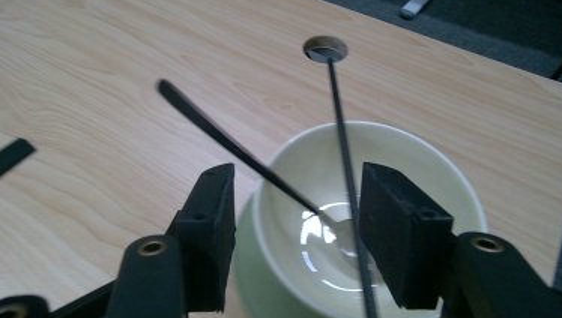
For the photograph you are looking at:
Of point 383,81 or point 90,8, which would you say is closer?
point 383,81

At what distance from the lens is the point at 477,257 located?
0.06 m

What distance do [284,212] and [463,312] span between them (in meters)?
0.14

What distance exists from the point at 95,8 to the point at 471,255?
19.17 inches

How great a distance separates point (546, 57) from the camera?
4.488ft

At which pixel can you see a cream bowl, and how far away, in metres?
[409,165], 0.209 metres

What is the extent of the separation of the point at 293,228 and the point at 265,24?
274 millimetres

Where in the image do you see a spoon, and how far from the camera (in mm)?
(230, 144), 175 mm

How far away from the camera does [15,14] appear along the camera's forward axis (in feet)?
1.30

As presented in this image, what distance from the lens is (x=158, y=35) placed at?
375 millimetres

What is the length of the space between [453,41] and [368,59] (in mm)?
1302

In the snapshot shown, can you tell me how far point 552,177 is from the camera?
0.27 meters

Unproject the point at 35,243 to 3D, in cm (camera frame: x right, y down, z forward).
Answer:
(-18.1, 6.2, 23.1)

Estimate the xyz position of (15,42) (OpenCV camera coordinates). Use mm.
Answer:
(-305, -134, 365)

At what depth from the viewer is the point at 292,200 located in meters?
0.20

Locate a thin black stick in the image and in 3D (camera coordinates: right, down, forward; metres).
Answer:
(343,156), at (0.040, -0.001, 0.214)

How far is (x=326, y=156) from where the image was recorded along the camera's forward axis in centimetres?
21.6

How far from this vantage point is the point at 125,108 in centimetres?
30.9

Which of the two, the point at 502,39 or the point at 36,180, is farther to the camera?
the point at 502,39
